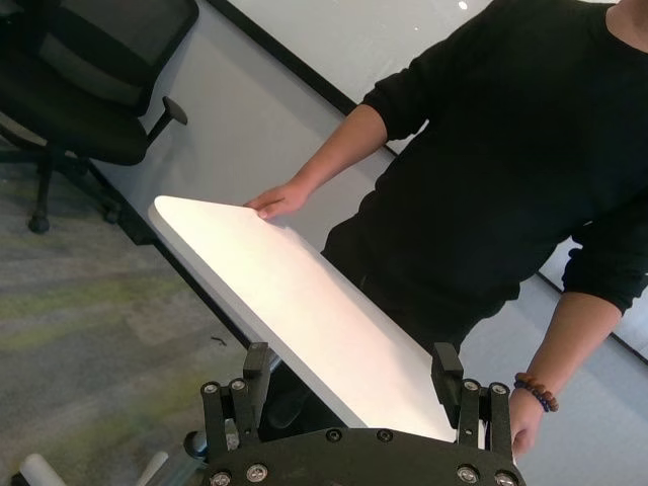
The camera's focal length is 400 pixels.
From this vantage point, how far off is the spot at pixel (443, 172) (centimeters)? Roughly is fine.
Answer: 70 cm
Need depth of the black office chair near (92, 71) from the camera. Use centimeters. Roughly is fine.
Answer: 157 cm
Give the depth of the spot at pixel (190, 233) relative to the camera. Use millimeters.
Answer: 476 mm
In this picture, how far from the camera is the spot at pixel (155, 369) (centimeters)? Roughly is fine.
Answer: 130 cm
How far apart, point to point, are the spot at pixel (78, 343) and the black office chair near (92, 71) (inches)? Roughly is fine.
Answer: 42 in
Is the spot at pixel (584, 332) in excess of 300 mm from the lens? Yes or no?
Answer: Yes
